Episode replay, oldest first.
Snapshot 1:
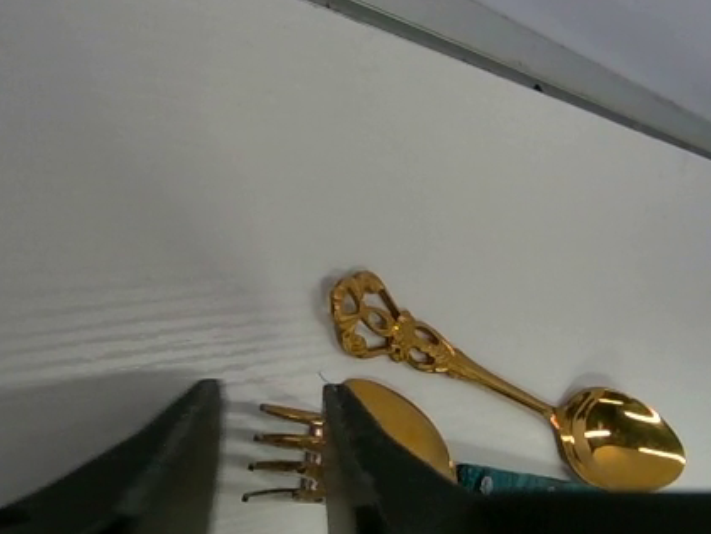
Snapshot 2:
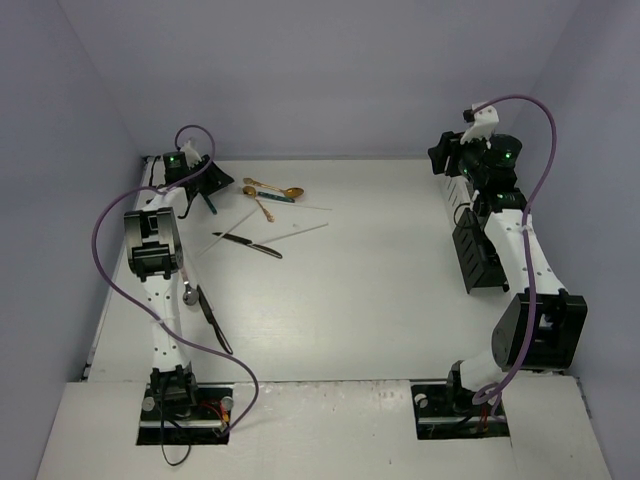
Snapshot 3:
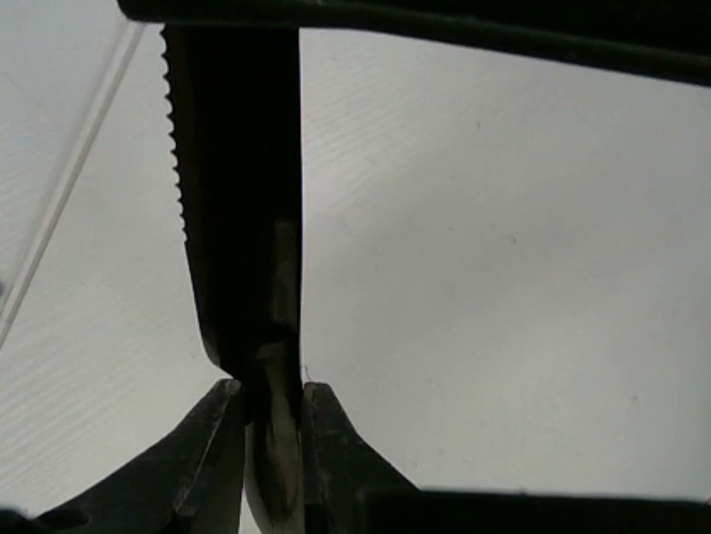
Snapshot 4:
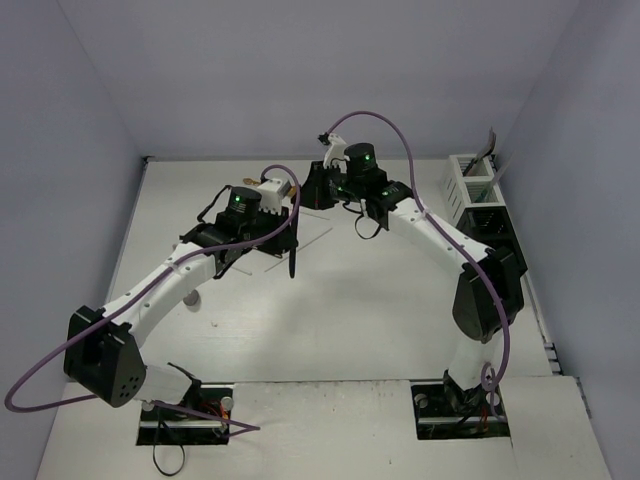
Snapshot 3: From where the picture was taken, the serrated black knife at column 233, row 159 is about 96 mm away.
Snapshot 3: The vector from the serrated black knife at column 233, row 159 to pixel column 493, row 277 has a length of 307 mm.
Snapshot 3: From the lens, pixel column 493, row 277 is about 386 mm away.
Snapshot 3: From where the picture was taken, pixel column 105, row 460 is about 287 mm away.
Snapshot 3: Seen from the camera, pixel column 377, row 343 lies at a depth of 351 mm.
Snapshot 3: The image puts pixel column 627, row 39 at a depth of 70 mm.
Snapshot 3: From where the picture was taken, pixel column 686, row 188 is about 457 mm away.
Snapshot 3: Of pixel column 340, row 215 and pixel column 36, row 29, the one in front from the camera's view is pixel column 36, row 29.
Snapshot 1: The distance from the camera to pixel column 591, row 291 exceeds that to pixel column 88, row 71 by 165 mm.
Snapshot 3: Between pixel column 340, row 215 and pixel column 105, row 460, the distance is 168 mm.
